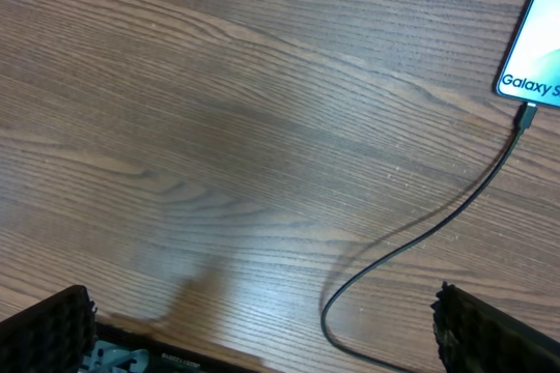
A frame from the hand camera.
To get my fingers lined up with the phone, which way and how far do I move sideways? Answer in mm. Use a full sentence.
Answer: The left/right gap between the gripper fingers and the phone measures 255 mm to the right.
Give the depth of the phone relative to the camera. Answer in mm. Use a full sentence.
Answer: In camera coordinates, the phone has a depth of 295 mm.
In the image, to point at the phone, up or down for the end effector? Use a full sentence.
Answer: For pointing at the phone, the required shift in the wrist image is up.
